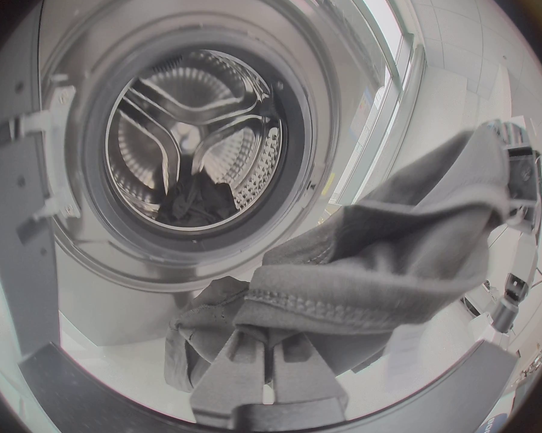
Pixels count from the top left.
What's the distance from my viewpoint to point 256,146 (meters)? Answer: 0.533 m.
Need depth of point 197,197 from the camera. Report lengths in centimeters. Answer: Its depth is about 35.4 cm.
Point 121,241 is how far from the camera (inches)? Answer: About 5.9 in.
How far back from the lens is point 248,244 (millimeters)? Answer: It's about 303 mm away.
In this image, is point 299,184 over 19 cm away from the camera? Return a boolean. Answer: True
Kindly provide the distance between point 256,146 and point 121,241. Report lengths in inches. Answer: About 19.5 in.
